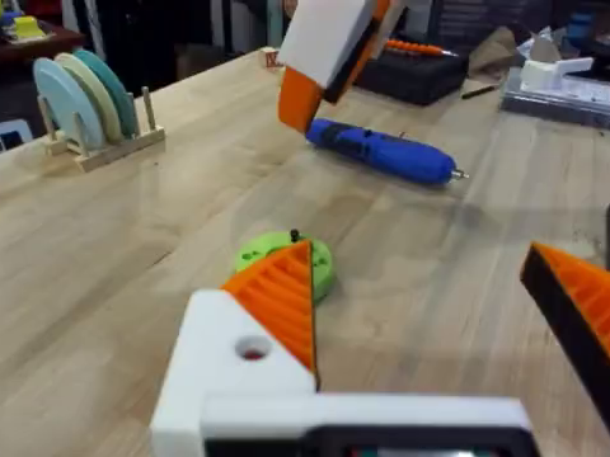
Along the viewing direction, how far away is the spot at pixel (0, 57)? About 128.3 centimetres.
camera to the spot at pixel (571, 380) distance pls That's 34.4 centimetres.
Depth check: which is nearer the camera, the spot at pixel (464, 34) or the spot at pixel (505, 231)? The spot at pixel (505, 231) is in front.
which of the spot at pixel (291, 56) and the spot at pixel (1, 65) does the camera see from farther away It's the spot at pixel (1, 65).
